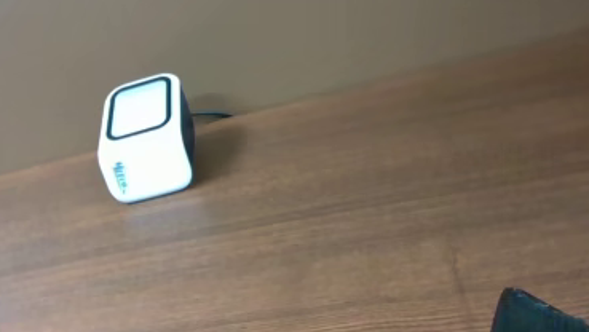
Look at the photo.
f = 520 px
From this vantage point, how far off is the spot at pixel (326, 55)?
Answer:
~59.6 cm
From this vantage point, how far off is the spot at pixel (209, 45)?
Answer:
~58.7 cm
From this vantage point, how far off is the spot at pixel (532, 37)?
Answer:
~59.0 cm
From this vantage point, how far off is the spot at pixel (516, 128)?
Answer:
~46.0 cm
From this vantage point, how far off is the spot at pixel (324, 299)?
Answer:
~35.1 cm
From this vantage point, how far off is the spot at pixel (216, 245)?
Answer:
~42.9 cm
